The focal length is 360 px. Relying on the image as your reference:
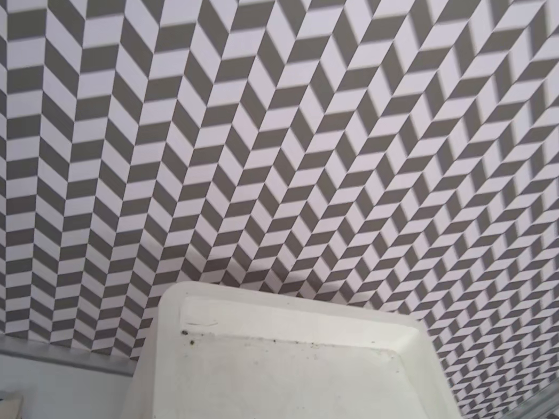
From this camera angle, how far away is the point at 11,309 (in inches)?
17.91

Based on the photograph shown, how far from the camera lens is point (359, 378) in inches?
13.06

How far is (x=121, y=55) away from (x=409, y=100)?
0.256 metres

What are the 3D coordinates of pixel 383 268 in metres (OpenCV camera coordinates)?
(0.137, 0.076, 0.463)

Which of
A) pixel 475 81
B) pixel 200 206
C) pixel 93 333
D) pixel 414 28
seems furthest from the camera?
pixel 93 333

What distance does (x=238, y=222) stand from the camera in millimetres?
419

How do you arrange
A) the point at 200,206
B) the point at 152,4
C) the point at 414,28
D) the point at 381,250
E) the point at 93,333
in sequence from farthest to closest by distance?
the point at 93,333 > the point at 381,250 > the point at 200,206 > the point at 414,28 > the point at 152,4

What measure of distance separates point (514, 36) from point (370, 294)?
31.2 centimetres

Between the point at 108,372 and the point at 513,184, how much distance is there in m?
0.563

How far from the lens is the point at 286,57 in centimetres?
32.4

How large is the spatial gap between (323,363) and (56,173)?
318 mm

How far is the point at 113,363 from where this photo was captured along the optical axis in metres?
0.500

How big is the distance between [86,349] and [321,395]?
37.3cm

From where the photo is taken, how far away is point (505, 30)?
12.92 inches

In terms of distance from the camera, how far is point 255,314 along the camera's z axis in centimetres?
30.4

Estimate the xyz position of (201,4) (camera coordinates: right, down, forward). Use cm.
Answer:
(-6.0, -14.6, 29.8)

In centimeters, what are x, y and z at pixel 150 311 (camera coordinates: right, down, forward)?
(-17.5, 13.4, 48.3)

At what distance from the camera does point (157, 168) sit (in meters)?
0.375

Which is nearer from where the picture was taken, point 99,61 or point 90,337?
point 99,61

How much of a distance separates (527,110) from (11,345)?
26.17 inches

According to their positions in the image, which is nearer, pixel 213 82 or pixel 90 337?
pixel 213 82

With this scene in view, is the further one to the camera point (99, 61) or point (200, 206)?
point (200, 206)

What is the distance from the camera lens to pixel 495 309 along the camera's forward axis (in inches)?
20.96
